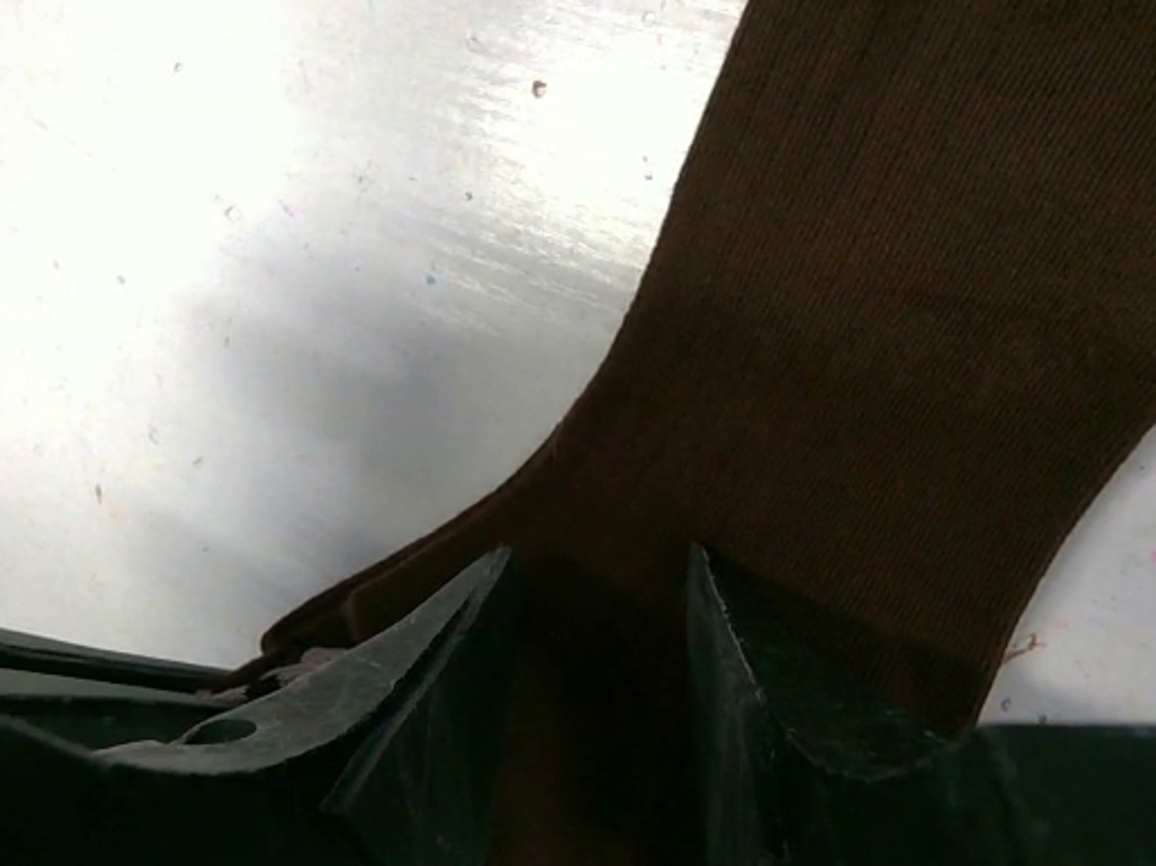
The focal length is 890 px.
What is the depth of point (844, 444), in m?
0.140
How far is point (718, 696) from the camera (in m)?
0.106
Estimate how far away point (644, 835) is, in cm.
15.9
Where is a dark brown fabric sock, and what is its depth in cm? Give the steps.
Pixel: (1006, 172)
Endpoints: (653, 261), (1051, 555)
Span in pixels = √((1051 - 653)² + (555 - 261)²) = 495 px
Physical span ≈ 7.7 cm
Depth = focal length · physical span / span in pixels = 890 · 7.7 / 495 = 13.8 cm
